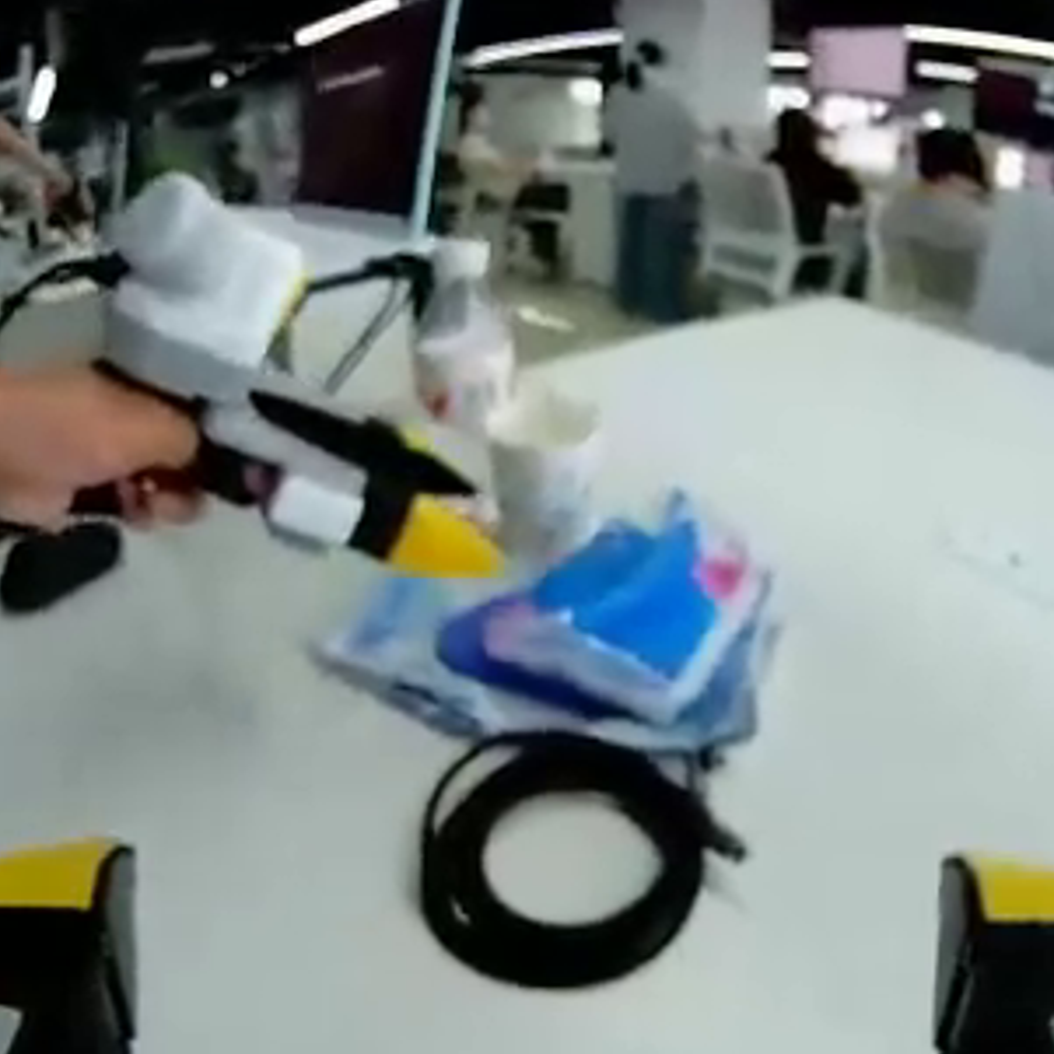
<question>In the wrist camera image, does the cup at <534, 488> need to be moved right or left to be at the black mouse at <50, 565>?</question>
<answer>left</answer>
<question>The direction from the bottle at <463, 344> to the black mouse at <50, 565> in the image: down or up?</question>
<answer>down</answer>
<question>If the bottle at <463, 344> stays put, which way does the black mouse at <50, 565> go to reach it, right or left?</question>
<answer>right</answer>
